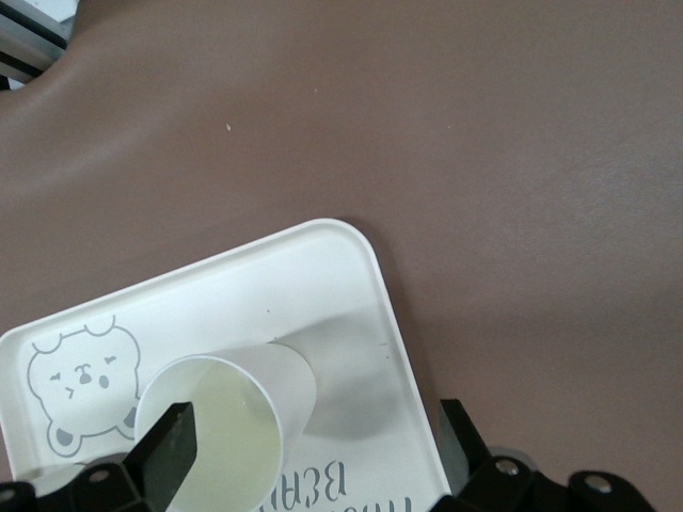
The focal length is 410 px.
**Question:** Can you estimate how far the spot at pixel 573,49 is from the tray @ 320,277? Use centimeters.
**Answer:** 19.8 cm

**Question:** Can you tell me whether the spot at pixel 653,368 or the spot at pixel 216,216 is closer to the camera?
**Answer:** the spot at pixel 653,368

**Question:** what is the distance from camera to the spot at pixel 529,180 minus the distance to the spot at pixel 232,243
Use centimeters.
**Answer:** -4.2 cm

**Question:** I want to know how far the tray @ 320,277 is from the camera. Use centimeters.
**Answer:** 26.1 cm

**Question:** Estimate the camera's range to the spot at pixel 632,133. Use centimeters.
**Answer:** 22.5 cm

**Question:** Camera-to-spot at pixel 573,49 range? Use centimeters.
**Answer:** 23.2 cm

